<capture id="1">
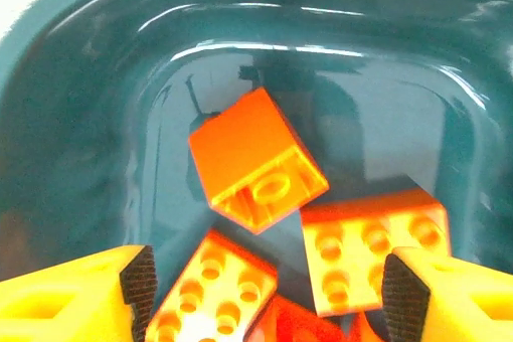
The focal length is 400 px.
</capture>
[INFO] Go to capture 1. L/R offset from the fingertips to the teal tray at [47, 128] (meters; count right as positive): -0.058
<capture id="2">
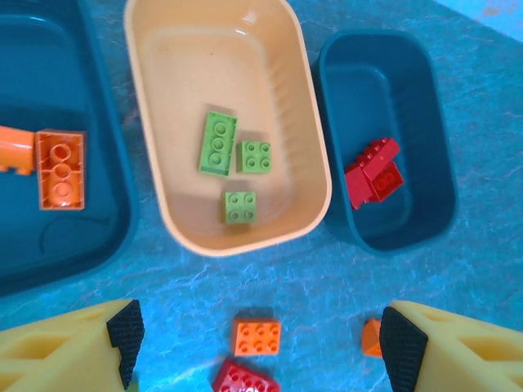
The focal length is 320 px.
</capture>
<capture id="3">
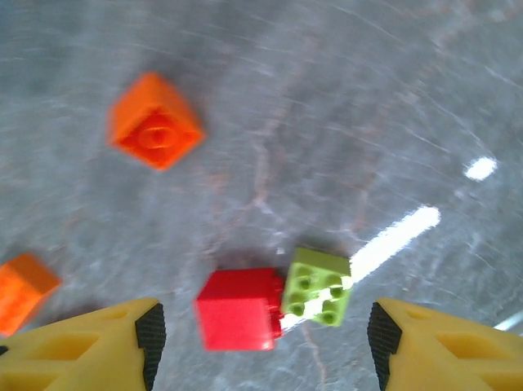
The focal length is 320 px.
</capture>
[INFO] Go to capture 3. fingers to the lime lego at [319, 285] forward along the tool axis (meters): 0.057
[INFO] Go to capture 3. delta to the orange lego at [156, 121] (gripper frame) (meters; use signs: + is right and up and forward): (-0.052, 0.037, 0.081)
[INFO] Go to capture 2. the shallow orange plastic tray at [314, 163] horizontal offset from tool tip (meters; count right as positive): 0.054
